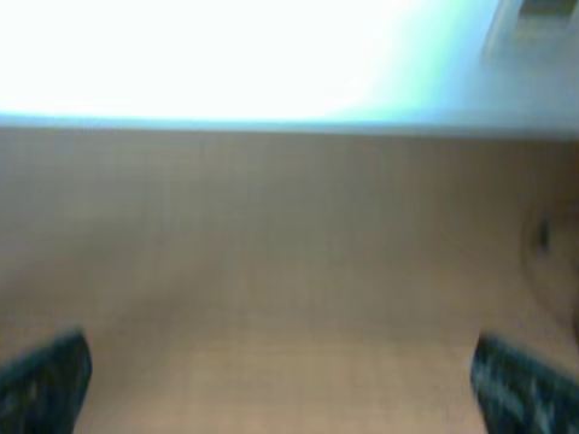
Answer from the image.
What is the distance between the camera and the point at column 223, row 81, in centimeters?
The camera is 63.9 cm from the point at column 223, row 81.

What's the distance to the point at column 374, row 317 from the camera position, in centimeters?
About 42.3 cm from the camera.

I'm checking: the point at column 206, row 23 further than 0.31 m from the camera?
Yes

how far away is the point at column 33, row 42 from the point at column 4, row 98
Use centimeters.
Just about 12.6 cm.

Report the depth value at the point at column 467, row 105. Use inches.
About 27.0 in.

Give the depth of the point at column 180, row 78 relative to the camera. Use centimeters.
Roughly 63.3 cm.

